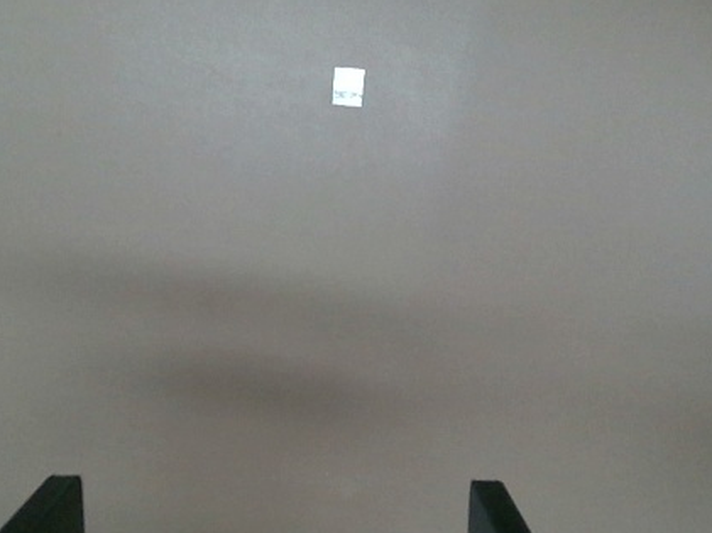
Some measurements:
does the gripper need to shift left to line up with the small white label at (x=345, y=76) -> Nope.
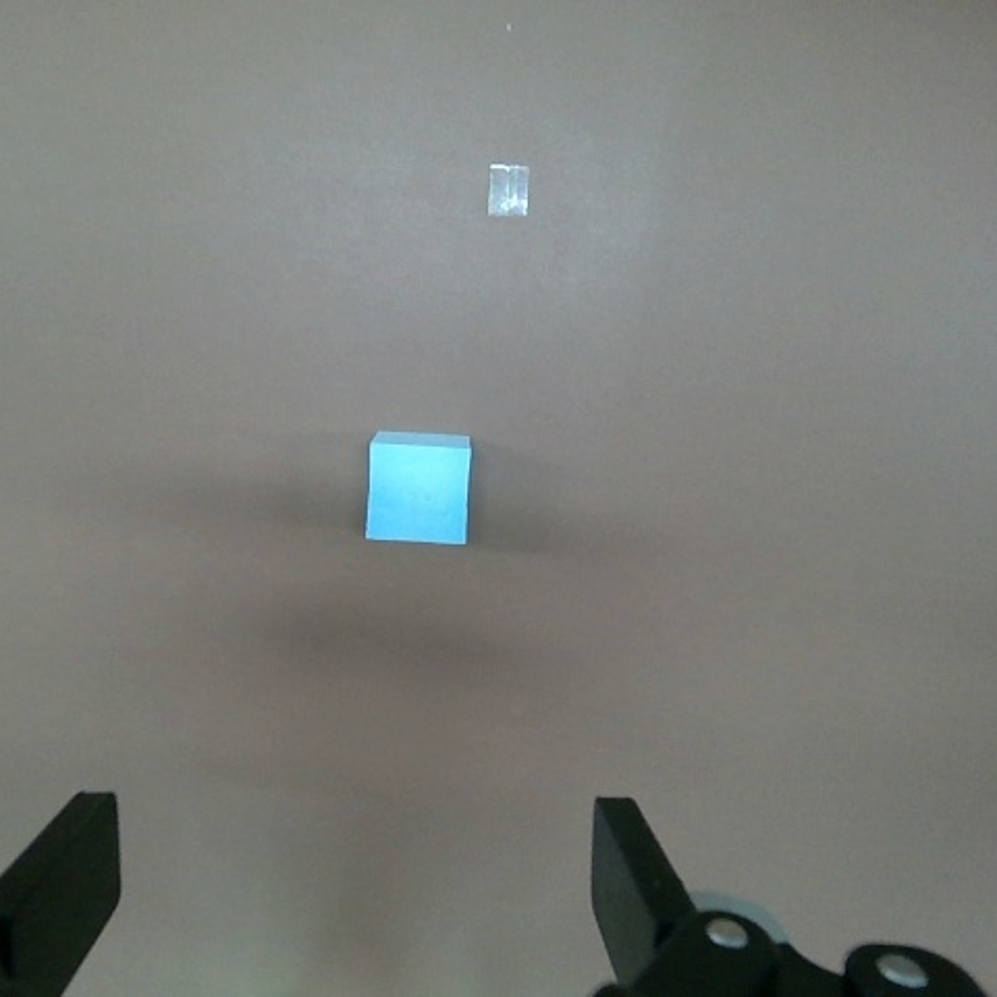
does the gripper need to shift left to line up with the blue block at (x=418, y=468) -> Nope.
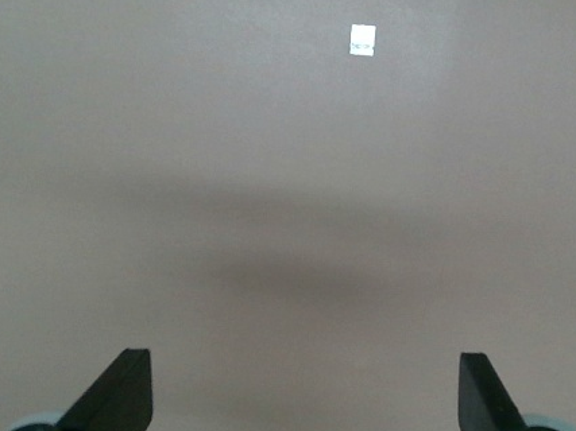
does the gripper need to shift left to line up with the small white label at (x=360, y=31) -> Nope.
